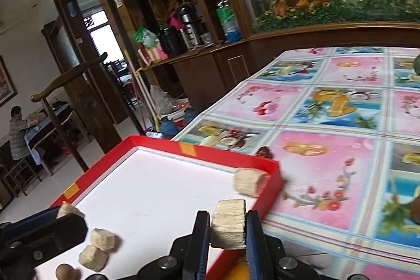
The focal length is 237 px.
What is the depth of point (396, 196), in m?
0.17
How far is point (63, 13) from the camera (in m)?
2.44
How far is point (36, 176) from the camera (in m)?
2.90
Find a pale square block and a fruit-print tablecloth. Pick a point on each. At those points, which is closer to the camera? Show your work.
Pale square block: at (228, 227), depth ≈ 11.0 cm
Fruit-print tablecloth: at (374, 143), depth ≈ 22.7 cm
Compare the depths: 11.0 < 22.7
Closer: pale square block
